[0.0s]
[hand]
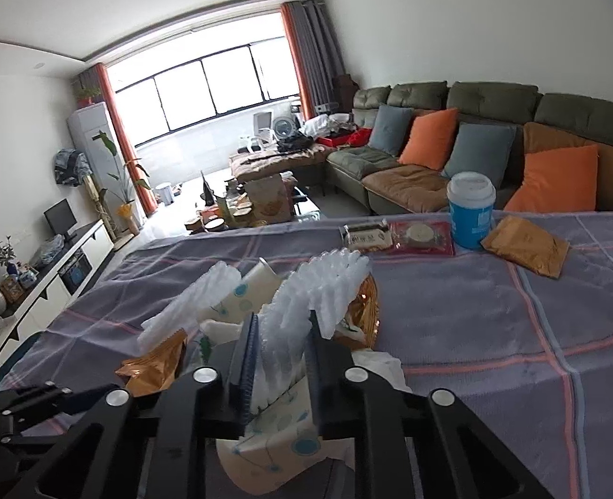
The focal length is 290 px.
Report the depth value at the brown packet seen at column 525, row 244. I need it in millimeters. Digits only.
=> 264
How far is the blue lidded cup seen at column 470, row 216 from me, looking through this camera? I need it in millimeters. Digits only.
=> 282
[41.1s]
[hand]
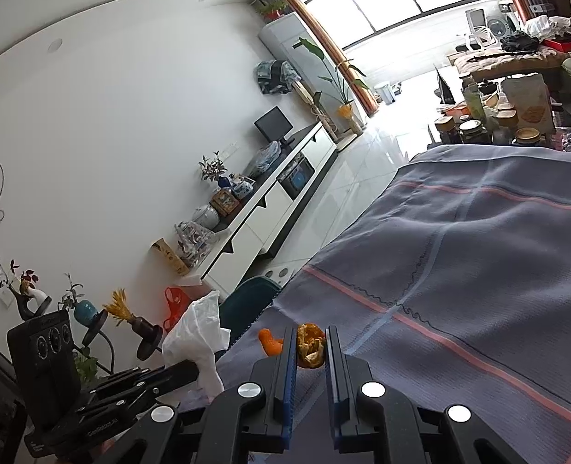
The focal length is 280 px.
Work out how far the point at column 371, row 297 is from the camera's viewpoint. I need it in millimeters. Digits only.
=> 209
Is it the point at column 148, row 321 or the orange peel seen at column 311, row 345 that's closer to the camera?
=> orange peel seen at column 311, row 345
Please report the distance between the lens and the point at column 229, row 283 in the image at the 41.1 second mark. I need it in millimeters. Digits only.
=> 1685
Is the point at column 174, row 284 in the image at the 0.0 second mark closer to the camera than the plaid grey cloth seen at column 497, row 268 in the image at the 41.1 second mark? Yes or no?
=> no
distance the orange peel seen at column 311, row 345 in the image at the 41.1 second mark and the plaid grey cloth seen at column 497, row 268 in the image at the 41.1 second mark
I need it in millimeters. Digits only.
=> 138
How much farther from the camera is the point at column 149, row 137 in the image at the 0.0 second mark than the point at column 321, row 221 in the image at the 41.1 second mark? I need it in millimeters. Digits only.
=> 1827
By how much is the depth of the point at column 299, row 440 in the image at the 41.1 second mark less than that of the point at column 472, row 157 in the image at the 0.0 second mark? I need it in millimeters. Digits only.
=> 1080
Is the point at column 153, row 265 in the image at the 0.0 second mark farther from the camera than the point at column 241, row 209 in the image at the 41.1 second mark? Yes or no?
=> no
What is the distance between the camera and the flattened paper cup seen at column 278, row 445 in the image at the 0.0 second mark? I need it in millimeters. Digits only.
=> 113
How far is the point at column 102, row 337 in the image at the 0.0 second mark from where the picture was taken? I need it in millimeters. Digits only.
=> 271
